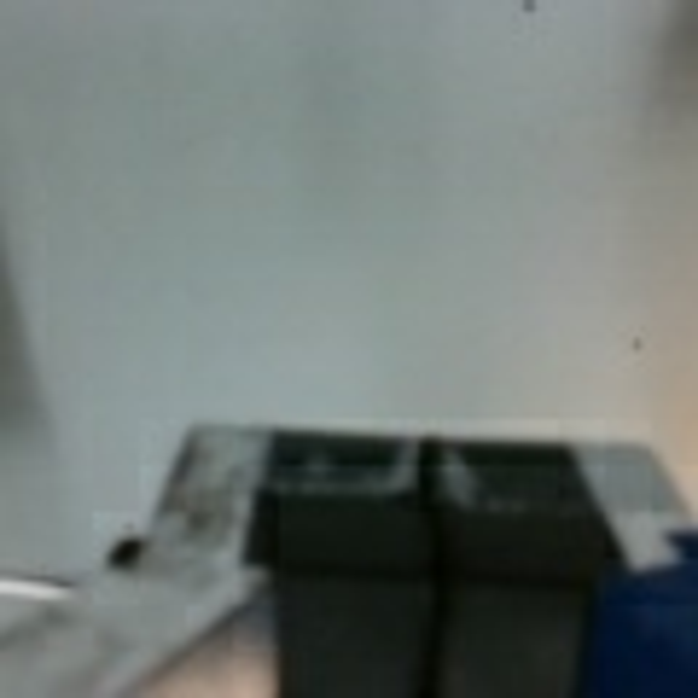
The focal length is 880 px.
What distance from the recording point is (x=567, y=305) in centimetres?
31.1

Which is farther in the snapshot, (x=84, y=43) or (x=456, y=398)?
(x=456, y=398)

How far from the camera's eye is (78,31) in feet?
0.891

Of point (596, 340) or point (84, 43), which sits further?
point (596, 340)

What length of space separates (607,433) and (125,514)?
19.4 cm

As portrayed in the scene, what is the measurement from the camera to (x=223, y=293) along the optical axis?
311 millimetres

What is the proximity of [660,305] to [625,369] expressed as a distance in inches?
1.06

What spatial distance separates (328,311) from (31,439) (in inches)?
5.01

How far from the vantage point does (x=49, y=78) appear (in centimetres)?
27.8

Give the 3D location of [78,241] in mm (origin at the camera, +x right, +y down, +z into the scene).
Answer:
(-102, -46, 303)

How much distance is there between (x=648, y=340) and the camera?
0.317m

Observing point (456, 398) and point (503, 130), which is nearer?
point (503, 130)

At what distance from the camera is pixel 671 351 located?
31.9 cm

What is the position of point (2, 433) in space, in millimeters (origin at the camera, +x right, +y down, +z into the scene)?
(-143, 22, 340)

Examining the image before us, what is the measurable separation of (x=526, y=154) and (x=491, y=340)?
67 mm

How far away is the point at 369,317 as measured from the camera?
0.314 m

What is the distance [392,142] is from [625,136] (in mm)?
74

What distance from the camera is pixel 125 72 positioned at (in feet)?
0.908

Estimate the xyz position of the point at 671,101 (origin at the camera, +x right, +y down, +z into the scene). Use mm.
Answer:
(92, -86, 278)

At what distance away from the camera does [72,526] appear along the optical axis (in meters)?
0.361

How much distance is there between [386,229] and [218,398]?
92 mm
